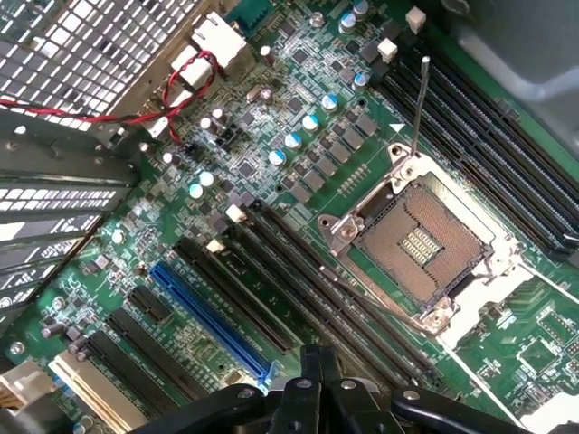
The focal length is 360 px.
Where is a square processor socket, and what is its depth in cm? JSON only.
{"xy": [414, 240], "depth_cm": 20.1}
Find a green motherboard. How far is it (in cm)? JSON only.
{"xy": [516, 361], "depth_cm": 20.2}
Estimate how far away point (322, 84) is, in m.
0.200
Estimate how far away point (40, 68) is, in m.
0.126
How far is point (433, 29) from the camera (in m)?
0.191
